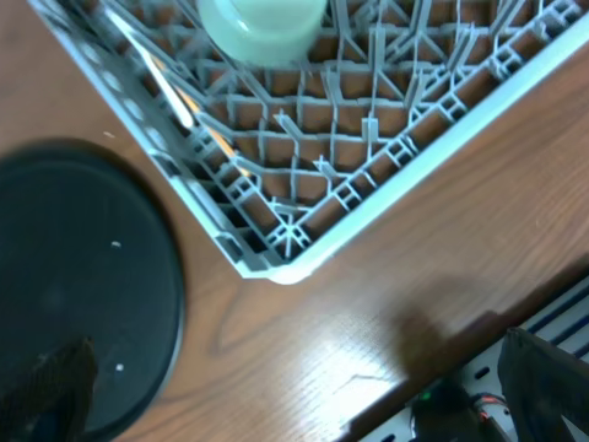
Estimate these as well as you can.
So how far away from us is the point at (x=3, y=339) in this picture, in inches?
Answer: 19.5
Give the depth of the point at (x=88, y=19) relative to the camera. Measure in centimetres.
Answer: 46.3
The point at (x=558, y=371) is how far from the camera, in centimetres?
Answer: 7.6
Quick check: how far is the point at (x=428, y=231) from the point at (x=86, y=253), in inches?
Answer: 15.4
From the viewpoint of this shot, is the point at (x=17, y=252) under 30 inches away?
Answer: Yes
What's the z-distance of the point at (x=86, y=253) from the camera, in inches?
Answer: 18.7
